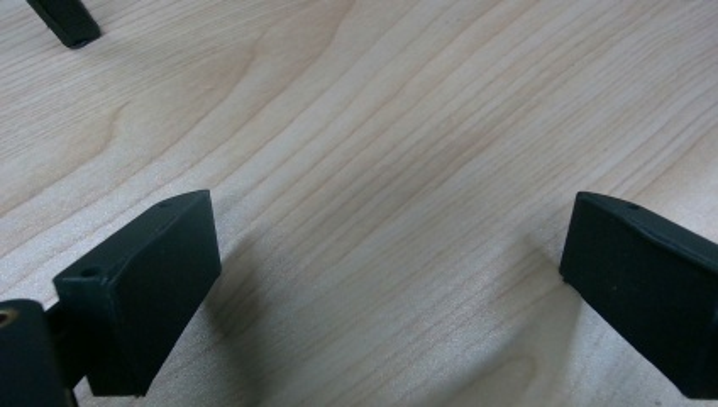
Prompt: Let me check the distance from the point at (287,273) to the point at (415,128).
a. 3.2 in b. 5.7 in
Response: a

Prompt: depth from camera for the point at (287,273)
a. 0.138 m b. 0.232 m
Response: a

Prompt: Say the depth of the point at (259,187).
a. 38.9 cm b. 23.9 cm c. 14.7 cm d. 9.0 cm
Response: c

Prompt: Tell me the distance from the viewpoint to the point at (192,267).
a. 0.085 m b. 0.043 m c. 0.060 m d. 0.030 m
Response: a

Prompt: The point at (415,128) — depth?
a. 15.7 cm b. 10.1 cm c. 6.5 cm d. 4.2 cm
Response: a

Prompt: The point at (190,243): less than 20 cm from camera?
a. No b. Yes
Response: b

